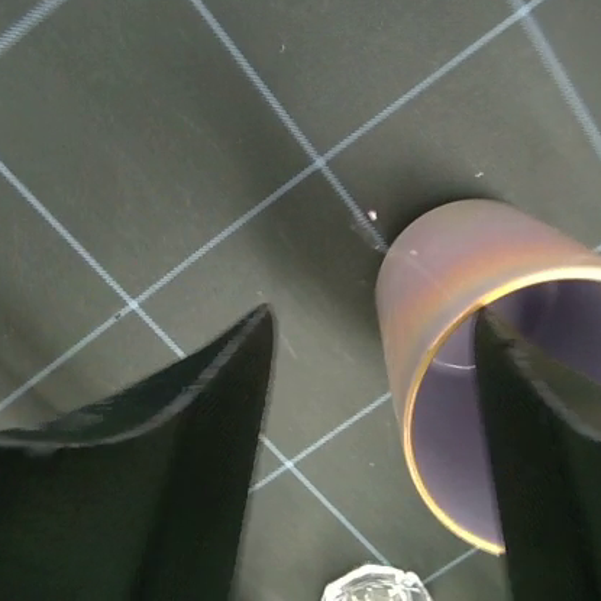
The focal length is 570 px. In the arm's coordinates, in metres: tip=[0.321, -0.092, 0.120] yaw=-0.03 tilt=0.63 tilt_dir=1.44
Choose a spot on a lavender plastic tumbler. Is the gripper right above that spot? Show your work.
Lavender plastic tumbler: at (472, 254)
Going straight down, the gripper lands at: (359, 235)
Gap right in the image ≈ 0.032 m
Gap up in the image ≈ 0.012 m, after correcting for the viewing angle (in raw pixels, the point is below the landing spot)
Image right, in the arm's axes = (cos(yaw), sin(yaw)) = (cos(-0.03), sin(-0.03)) = (1.000, -0.030)
Image up, in the arm's axes = (-sin(yaw), cos(yaw)) = (0.030, 1.000)
Move = gap right × image right + gap up × image up = 0.032 × (1.000, -0.030) + 0.012 × (0.030, 1.000) = (0.032, 0.011) m
Goal = tip + move = (0.321, -0.092) + (0.032, 0.011) = (0.353, -0.081) m
Length of the move = √(0.032² + 0.011²) = 0.034 m
Lined up (within 0.02 m)? 0.034 ≥ 0.02, so no
